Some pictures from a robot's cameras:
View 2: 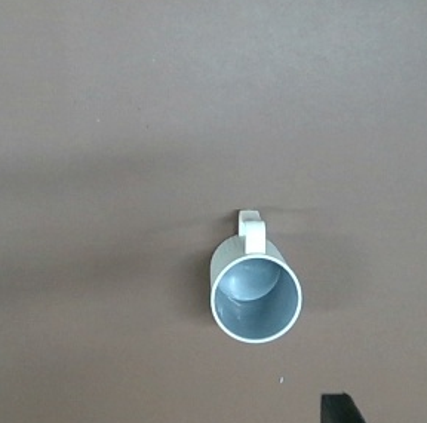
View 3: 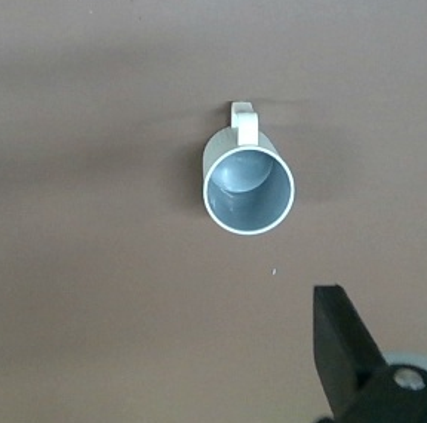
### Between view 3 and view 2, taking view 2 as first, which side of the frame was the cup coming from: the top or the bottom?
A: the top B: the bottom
B

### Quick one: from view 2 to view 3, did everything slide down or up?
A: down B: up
B

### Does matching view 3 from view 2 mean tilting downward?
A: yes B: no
A

